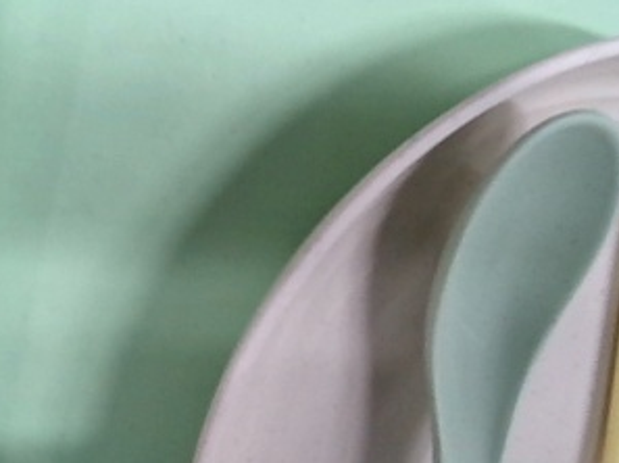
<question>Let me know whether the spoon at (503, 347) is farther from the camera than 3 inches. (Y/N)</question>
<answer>Y.</answer>
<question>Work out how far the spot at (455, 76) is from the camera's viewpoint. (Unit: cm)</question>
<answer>Roughly 16.8 centimeters.</answer>
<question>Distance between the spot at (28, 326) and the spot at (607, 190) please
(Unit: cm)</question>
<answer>Roughly 11.3 centimeters.</answer>
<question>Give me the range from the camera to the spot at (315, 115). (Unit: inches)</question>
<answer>Roughly 6.1 inches.</answer>
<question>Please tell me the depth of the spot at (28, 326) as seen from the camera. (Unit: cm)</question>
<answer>Roughly 13.6 centimeters.</answer>
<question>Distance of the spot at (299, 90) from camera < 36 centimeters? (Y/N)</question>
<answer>Y.</answer>
